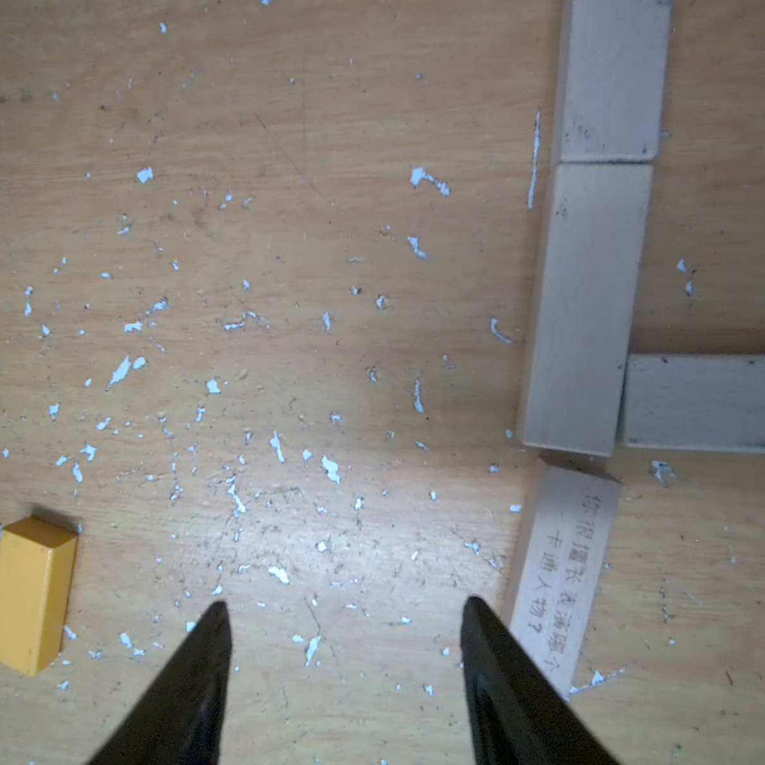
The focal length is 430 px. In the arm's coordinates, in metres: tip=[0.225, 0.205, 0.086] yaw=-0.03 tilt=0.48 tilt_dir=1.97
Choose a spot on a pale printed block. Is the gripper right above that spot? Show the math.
Pale printed block: at (563, 575)
Going straight down, the gripper lands at: (376, 507)
Error right in the image ≈ 0.065 m
Error up in the image ≈ -0.013 m
Image right, in the arm's axes = (cos(yaw), sin(yaw)) = (cos(-0.03), sin(-0.03)) = (1.000, -0.030)
Image up, in the arm's axes = (-sin(yaw), cos(yaw)) = (0.030, 1.000)
Move = error right × image right + error up × image up = 0.065 × (1.000, -0.030) + (-0.013) × (0.030, 1.000) = (0.065, -0.015) m
Target = tip + move = (0.225, 0.205) + (0.065, -0.015) = (0.290, 0.190) m
Distance to move = √(0.065² + (-0.015)²) = 0.067 m
Lined up (within 0.02 m)? 0.067 ≥ 0.02, so no
